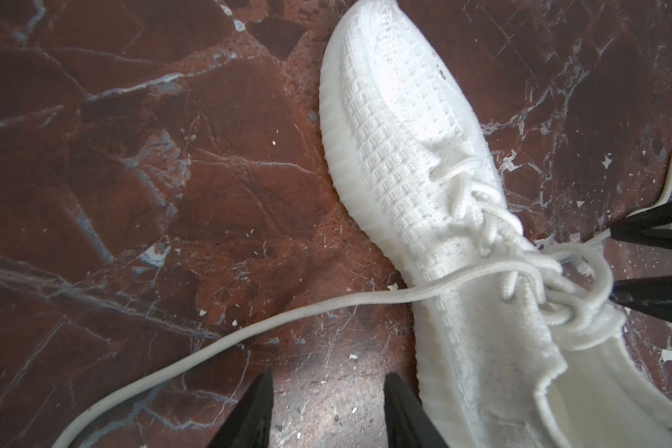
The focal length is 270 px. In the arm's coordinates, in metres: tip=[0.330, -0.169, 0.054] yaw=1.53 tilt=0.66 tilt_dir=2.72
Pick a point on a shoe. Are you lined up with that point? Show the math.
Shoe: pixel (540, 400)
Going straight down, the gripper lands at: (300, 354)
Gap right in the picture ≈ 0.066 m
Gap up in the picture ≈ 0.000 m
Picture right, in the arm's axes = (cos(yaw), sin(yaw)) = (cos(1.53), sin(1.53)) = (0.041, 0.999)
Picture up, in the arm's axes = (-sin(yaw), cos(yaw)) = (-0.999, 0.041)
Move = gap right · picture right + gap up · picture up = 0.066 · (0.041, 0.999) + 0.000 · (-0.999, 0.041) = (0.003, 0.066) m
New position = tip + move = (0.330, -0.169) + (0.003, 0.066) = (0.333, -0.103) m
Distance to move = √(0.003² + 0.066²) = 0.066 m
Lined up (within 0.02 m)? 0.066 ≥ 0.02, so no
